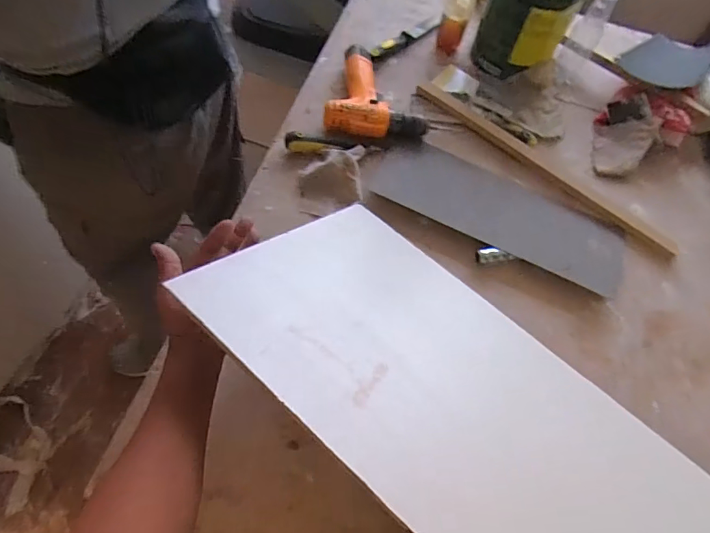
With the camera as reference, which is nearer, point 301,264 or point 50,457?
point 301,264

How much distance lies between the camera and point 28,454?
1221mm

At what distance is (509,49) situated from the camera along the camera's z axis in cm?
86.6

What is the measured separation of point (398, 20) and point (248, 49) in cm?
110.8

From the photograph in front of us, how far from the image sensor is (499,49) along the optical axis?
88.8 cm

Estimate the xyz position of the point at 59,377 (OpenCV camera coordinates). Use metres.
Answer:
(-0.852, 0.320, 1.312)

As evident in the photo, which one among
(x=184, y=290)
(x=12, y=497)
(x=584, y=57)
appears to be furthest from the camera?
(x=12, y=497)

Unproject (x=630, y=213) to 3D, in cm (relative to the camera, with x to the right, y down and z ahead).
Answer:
(47.8, -9.2, 79.0)

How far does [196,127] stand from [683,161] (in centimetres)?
88.5

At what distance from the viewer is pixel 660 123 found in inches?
32.22

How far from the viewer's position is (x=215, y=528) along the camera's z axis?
544 millimetres

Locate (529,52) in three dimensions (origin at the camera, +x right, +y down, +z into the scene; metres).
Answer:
(0.322, -0.394, 0.839)

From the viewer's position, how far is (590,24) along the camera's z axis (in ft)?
2.80

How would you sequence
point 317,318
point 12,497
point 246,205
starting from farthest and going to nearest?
point 12,497 > point 246,205 > point 317,318

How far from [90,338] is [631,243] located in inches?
55.40

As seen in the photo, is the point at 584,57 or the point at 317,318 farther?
the point at 584,57

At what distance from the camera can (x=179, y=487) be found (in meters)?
0.41

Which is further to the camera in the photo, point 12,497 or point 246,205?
point 12,497

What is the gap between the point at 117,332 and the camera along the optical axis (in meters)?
1.39

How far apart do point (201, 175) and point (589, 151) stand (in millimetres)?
749

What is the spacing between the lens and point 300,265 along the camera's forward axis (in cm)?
58.9

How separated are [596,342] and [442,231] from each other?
11.29 inches

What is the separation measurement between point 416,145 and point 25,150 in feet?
2.22
